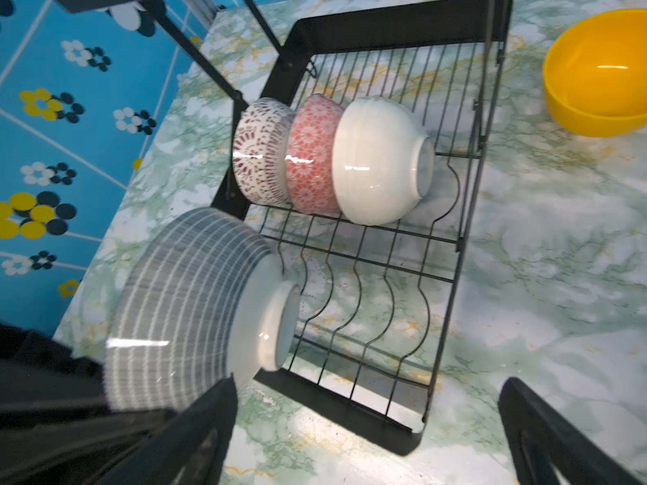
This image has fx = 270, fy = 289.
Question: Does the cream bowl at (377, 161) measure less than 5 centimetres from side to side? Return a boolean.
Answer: False

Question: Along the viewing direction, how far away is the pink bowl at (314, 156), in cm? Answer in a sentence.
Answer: The camera is separated from the pink bowl at (314, 156) by 24.5 centimetres.

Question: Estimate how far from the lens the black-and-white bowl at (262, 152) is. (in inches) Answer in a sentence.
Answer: Looking through the camera, the black-and-white bowl at (262, 152) is about 10.9 inches away.

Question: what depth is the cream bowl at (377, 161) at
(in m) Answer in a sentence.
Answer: The distance between the lens and the cream bowl at (377, 161) is 0.223 metres.

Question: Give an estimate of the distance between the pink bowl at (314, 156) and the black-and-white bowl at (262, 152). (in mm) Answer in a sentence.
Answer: The segment joining the pink bowl at (314, 156) and the black-and-white bowl at (262, 152) has a length of 67 millimetres.

